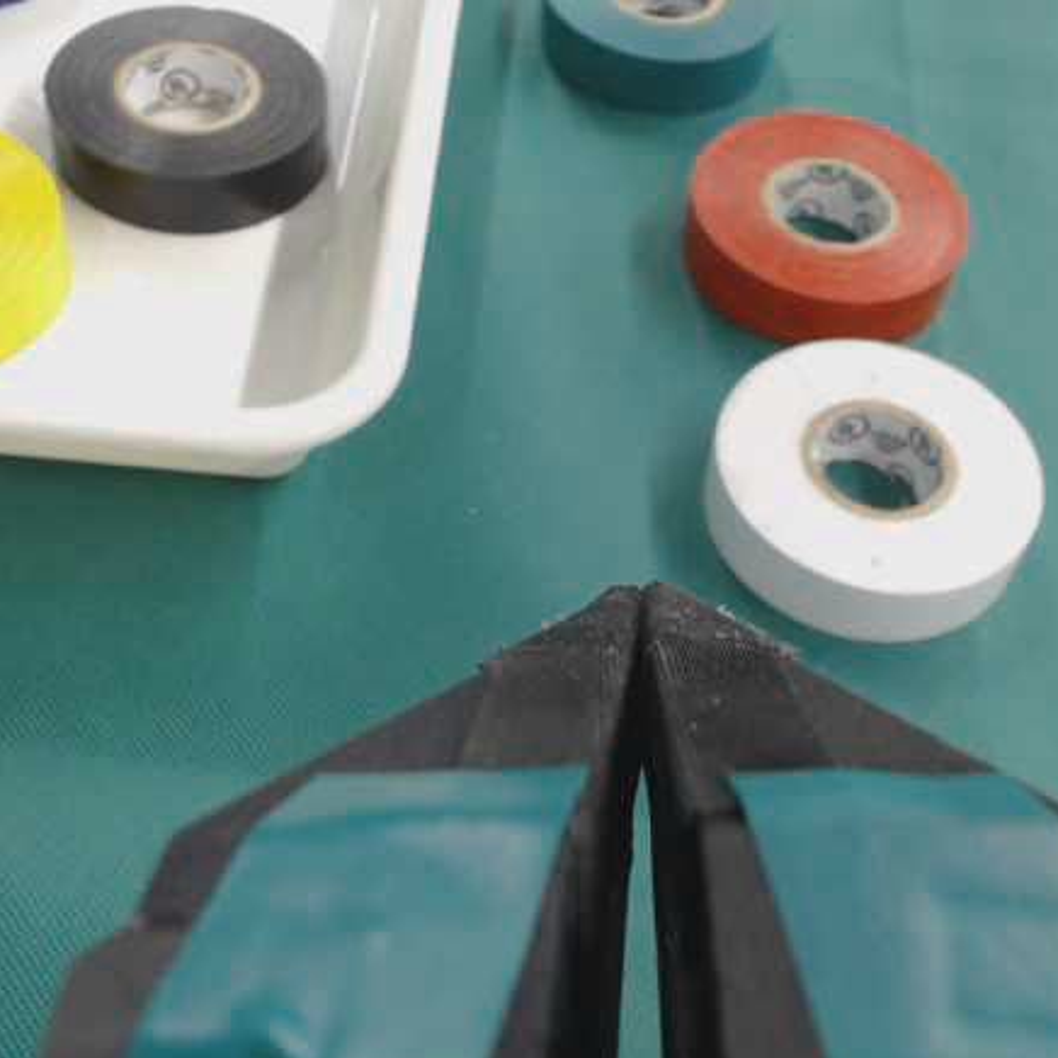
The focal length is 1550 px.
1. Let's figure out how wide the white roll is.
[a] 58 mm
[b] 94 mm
[a] 58 mm
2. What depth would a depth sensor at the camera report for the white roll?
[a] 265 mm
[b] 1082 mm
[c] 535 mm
[a] 265 mm
